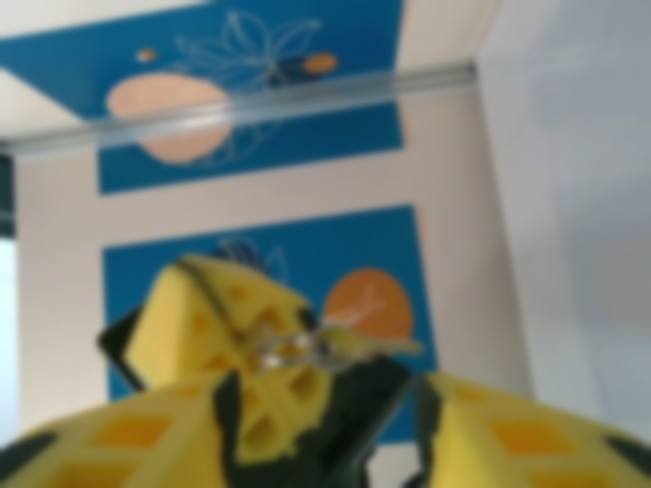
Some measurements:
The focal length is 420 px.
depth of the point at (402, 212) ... 0.769 m
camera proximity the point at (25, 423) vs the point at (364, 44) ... The point at (364, 44)
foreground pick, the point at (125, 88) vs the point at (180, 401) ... The point at (180, 401)
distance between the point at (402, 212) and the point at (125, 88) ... 0.538 m
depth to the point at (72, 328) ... 0.812 m
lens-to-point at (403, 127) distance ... 0.789 m
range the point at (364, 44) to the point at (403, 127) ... 0.177 m
